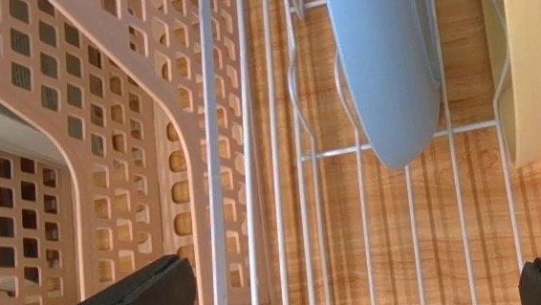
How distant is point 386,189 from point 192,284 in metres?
0.261

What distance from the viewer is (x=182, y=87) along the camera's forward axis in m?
0.375

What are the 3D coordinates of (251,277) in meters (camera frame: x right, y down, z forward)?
(-0.009, 0.070, 0.344)

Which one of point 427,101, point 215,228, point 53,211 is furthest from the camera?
point 53,211

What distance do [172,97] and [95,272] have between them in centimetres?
12.1

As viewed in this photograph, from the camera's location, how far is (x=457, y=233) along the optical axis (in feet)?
1.224

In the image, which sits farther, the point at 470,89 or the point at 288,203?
the point at 288,203

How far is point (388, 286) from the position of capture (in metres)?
0.386

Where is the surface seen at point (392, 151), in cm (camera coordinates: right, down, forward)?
(5.8, 0.0, 28.8)

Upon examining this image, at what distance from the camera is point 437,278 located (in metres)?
0.373

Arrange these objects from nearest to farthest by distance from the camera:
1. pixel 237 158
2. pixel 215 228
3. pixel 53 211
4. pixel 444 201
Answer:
1. pixel 215 228
2. pixel 444 201
3. pixel 237 158
4. pixel 53 211

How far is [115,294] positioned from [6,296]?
34.9 centimetres

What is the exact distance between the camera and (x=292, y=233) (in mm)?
421

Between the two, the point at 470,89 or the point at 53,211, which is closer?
the point at 470,89

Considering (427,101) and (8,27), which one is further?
(8,27)

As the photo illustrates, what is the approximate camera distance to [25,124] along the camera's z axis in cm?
38.7

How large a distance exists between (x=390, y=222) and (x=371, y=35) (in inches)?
7.17

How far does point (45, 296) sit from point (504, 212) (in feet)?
1.064

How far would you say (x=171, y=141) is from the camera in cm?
47.4

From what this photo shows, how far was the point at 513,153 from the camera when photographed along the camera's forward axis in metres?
0.267

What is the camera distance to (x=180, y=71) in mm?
398

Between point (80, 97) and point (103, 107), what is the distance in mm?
20

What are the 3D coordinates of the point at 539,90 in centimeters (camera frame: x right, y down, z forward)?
(10.4, -2.4, 22.9)
